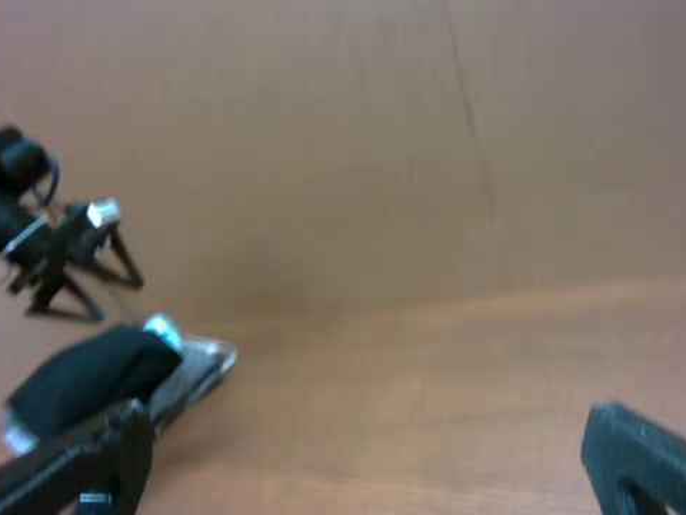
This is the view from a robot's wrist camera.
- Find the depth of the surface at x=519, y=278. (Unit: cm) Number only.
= 73.2
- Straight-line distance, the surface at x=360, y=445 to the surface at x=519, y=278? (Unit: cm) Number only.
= 36.8
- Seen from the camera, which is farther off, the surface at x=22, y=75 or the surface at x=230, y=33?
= surface at x=22, y=75
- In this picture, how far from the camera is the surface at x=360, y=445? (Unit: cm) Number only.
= 56.5
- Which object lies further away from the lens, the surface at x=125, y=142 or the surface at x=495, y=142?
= surface at x=125, y=142
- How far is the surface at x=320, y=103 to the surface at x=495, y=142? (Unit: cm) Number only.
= 26.5
